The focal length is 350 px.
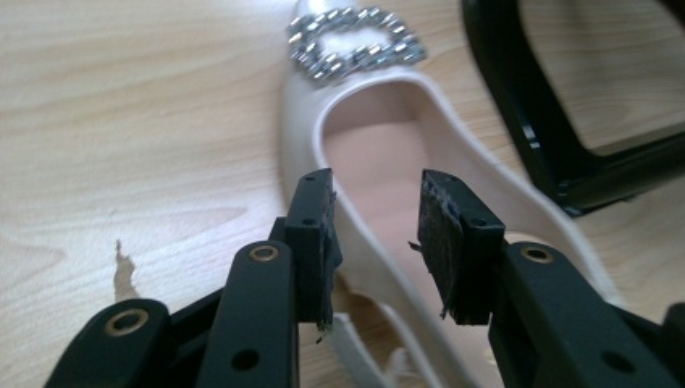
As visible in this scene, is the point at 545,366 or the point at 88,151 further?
the point at 88,151

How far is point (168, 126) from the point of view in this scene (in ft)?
0.537

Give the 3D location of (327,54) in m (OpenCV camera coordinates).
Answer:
(-0.007, -0.069, 0.174)

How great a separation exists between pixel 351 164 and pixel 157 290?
0.346ft

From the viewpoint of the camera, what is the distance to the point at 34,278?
133 millimetres

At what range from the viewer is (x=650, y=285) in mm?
209

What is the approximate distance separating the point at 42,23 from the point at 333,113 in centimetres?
14.2

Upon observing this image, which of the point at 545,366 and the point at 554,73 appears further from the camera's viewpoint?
the point at 554,73

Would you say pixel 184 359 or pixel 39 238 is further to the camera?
pixel 39 238

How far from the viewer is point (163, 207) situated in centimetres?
15.3

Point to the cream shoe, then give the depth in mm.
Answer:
[380, 154], 188 mm

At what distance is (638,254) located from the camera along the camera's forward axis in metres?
0.215

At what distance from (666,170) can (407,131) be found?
4.55 inches

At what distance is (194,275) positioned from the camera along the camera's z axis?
14.8 cm

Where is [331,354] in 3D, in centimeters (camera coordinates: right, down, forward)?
(-0.4, 7.0, 15.2)

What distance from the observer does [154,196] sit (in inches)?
6.04

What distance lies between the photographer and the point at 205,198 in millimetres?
159

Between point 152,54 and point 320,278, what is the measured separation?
0.156 meters
